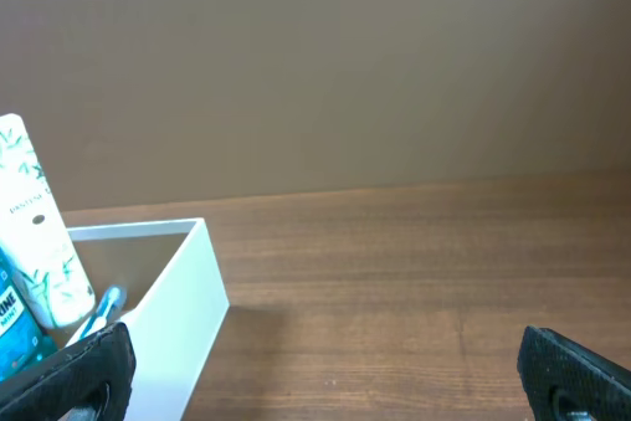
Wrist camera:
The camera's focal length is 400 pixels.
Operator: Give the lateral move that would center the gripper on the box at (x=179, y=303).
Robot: Maybe 0.121 meters left.
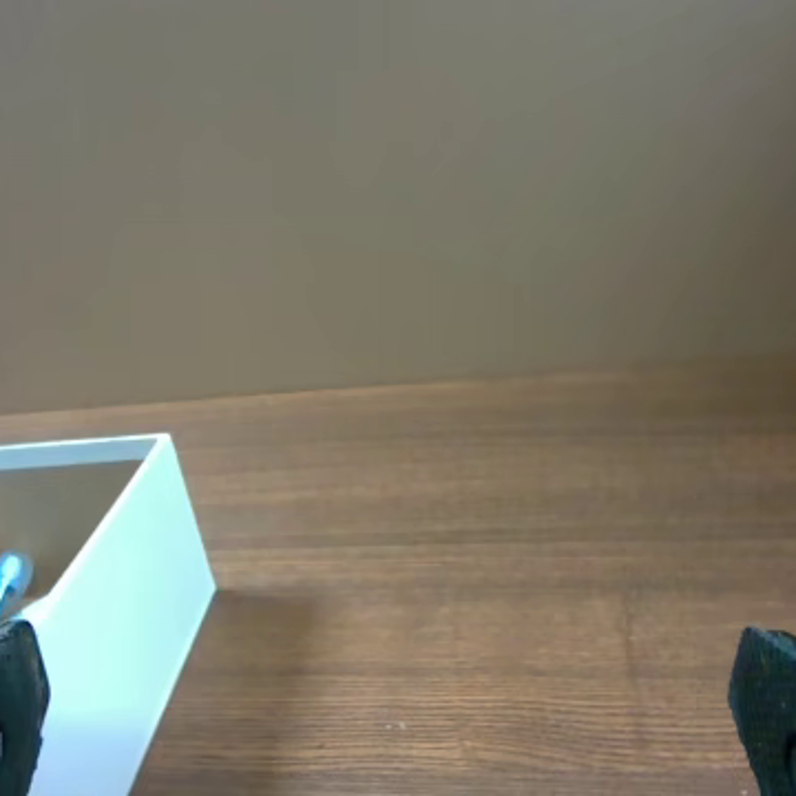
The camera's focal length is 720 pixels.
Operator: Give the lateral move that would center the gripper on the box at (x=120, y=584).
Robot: Maybe 0.122 meters left.
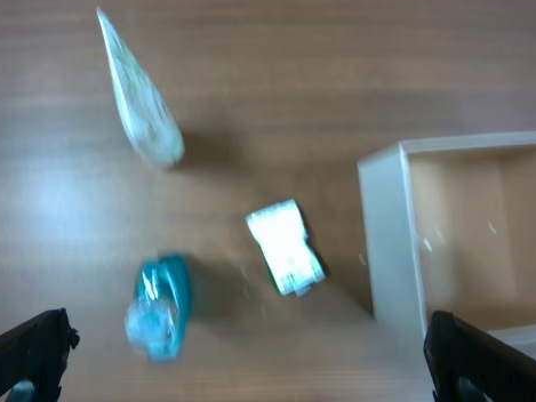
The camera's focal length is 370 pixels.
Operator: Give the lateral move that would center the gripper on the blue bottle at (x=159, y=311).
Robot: Maybe 0.059 meters left.
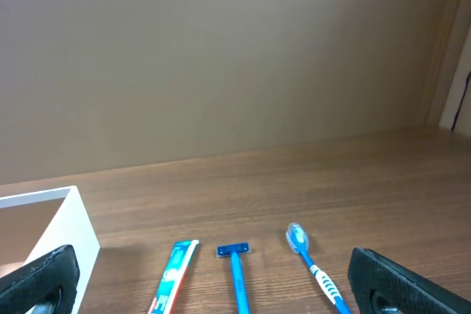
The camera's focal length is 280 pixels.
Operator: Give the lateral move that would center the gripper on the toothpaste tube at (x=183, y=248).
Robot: Maybe 0.048 meters left.
